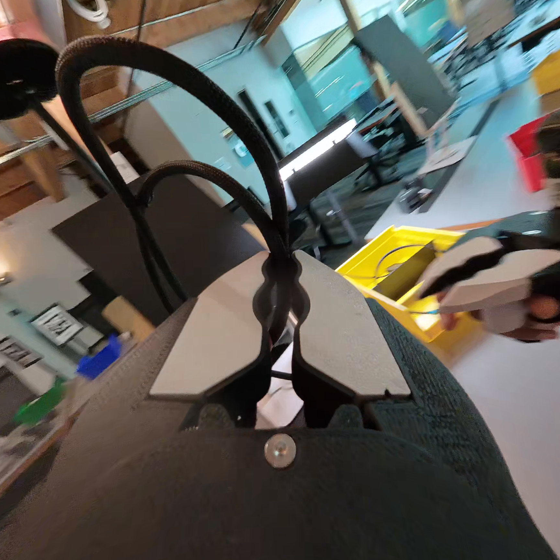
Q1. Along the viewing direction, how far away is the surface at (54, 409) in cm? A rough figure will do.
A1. about 158 cm

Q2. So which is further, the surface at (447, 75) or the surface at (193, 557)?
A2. the surface at (447, 75)

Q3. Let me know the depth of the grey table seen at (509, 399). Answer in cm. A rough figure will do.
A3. about 37 cm

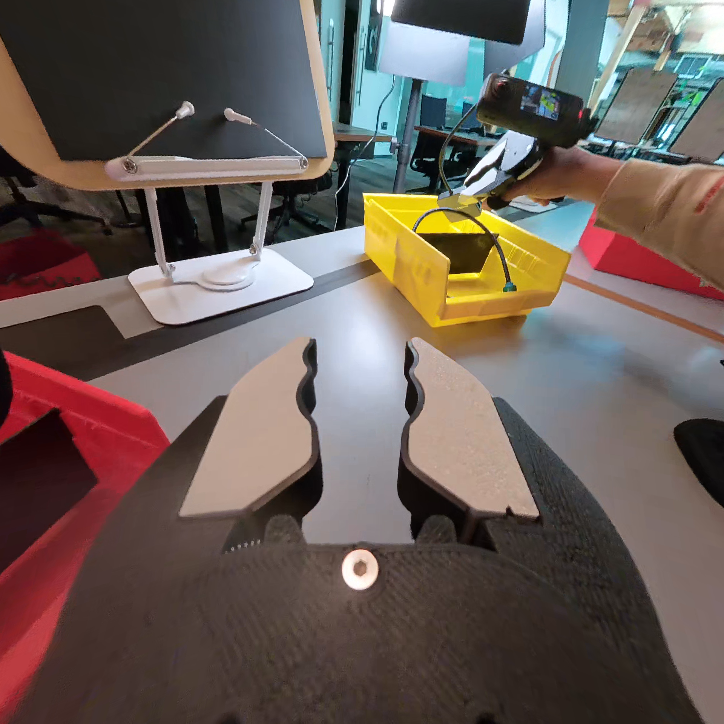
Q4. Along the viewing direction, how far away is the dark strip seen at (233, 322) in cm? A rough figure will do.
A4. about 39 cm

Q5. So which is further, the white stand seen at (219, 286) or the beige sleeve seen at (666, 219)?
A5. the white stand

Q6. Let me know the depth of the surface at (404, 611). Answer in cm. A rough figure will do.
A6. about 5 cm

